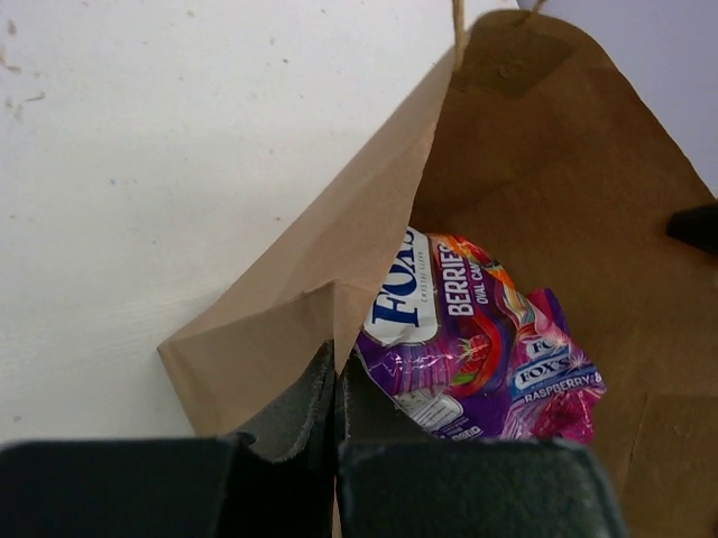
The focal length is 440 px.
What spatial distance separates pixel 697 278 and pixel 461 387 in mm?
169

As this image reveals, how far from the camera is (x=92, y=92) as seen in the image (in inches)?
15.55

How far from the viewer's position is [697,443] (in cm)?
22.8

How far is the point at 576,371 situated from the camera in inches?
7.20

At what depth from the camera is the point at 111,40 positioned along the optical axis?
0.416m

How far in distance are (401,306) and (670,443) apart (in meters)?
0.184

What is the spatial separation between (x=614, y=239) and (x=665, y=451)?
12.4 cm

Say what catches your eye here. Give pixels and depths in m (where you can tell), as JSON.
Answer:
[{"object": "purple packet", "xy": [443, 336], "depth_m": 0.171}, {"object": "pink-magenta packet", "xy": [559, 388], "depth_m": 0.181}, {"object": "paper wall", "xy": [337, 248]}]

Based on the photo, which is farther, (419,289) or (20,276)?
(20,276)

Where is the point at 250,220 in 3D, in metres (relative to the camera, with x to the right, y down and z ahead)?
(-0.117, -0.053, 0.441)

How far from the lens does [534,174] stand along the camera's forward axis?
25.7 cm

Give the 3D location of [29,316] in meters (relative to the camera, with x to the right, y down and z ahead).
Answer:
(-0.256, 0.034, 0.329)

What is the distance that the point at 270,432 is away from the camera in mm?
75

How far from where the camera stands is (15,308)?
12.83 inches

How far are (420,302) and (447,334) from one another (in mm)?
18

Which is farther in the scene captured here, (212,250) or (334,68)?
(334,68)

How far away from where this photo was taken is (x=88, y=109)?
389mm

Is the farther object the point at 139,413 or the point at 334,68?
the point at 334,68
